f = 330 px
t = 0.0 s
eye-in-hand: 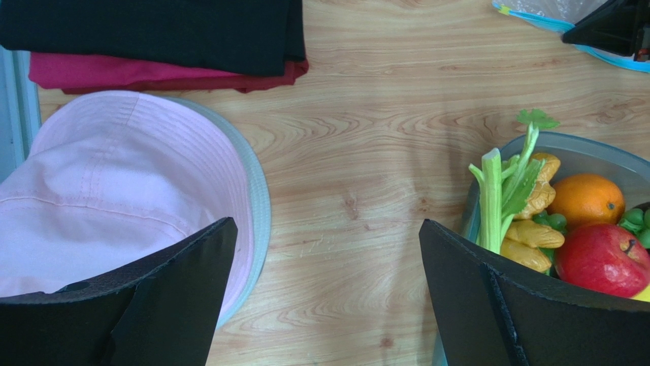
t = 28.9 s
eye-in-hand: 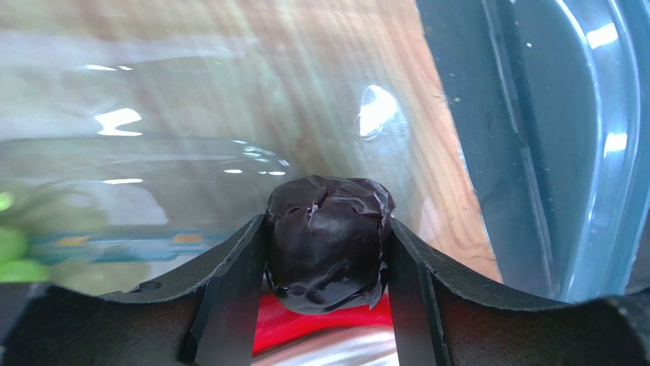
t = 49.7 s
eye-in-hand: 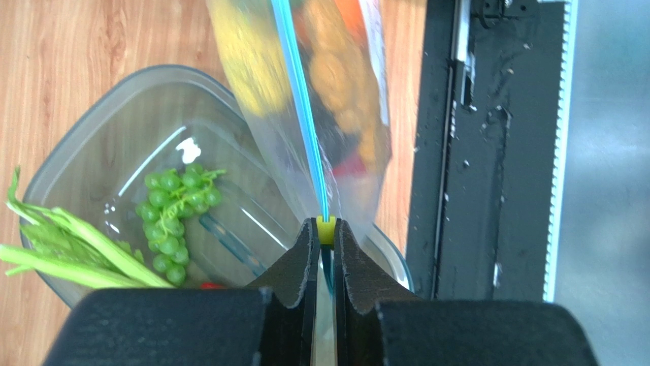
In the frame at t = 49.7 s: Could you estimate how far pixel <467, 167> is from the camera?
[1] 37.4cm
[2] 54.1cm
1
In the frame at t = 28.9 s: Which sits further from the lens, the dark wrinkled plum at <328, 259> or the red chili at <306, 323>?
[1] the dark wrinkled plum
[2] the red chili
2
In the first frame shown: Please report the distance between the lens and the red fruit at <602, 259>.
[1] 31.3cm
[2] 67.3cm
1
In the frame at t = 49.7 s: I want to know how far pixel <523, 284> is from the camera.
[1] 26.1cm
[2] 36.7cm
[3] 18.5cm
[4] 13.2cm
2
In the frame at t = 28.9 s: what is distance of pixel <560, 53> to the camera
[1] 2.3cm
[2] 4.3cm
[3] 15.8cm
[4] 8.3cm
3
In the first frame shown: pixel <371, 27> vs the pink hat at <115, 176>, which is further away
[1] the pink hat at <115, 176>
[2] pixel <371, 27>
2
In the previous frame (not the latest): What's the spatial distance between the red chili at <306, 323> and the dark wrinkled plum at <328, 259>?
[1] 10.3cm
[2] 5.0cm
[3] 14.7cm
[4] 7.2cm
4
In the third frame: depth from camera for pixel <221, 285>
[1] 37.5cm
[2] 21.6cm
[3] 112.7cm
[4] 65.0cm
1
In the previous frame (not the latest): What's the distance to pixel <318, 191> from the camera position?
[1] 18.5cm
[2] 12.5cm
2
